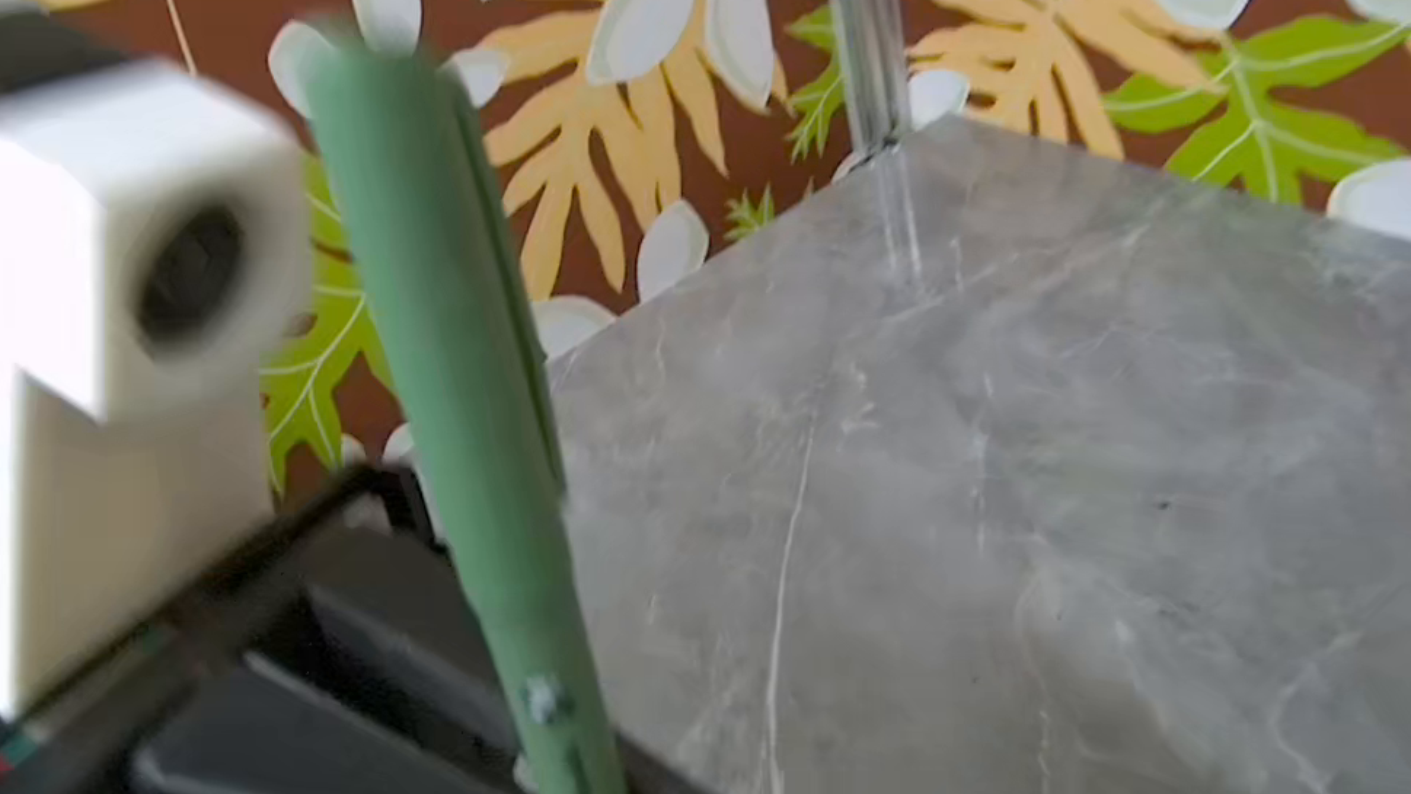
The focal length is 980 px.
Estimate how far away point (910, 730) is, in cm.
40.5
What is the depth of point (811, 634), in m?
0.456
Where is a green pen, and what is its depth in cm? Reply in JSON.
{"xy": [390, 118], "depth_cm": 8.5}
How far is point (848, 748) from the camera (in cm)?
40.8
